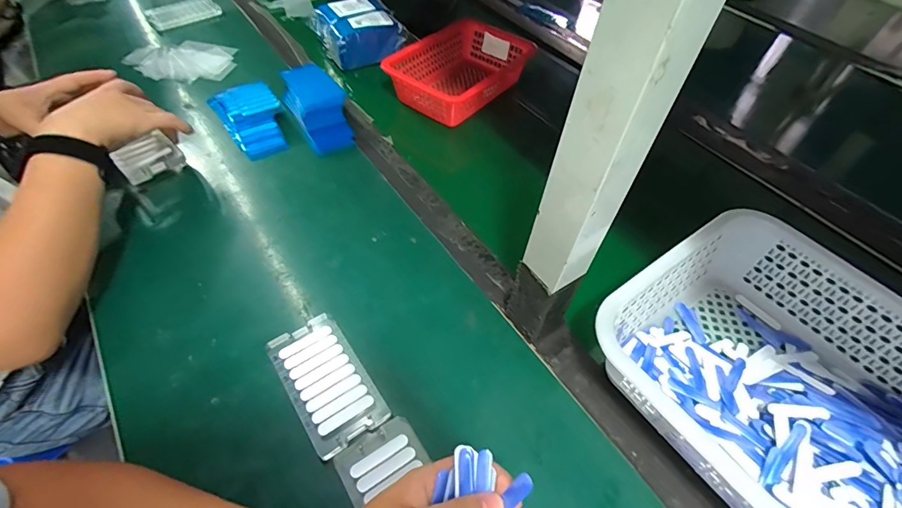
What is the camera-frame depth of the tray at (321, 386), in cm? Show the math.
Edge pixels: (286, 332), (346, 448)
Actual span parallel to the image plane ≈ 11.9 cm
Span in pixels = √((346 - 286)² + (448 - 332)²) = 131 px
Focal length ≈ 440 px
Distance = focal length · actual span / span in pixels = 440 · 11.9 / 131 = 40.0 cm
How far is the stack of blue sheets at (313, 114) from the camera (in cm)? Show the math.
Edge pixels: (304, 65), (331, 153)
Actual span parallel to the image plane ≈ 13.2 cm
Span in pixels = √((331 - 304)² + (153 - 65)²) = 92 px
Distance = focal length · actual span / span in pixels = 440 · 13.2 / 92 = 63.1 cm
